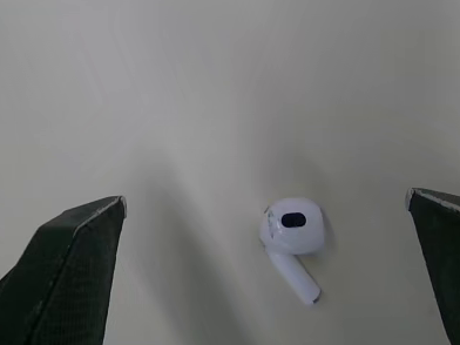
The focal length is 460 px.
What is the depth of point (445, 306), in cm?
8.6
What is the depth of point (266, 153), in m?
0.129
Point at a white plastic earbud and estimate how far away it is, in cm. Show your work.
Position in the image: (293, 220)
Opposite edges: (292, 198), (292, 288)
Apparent size = 288 - 198 = 90 px
Actual size: about 2.7 cm
Distance = focal length * actual size / apparent size = 460 * 2.7 / 90 = 13.8 cm
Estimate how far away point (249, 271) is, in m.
0.135
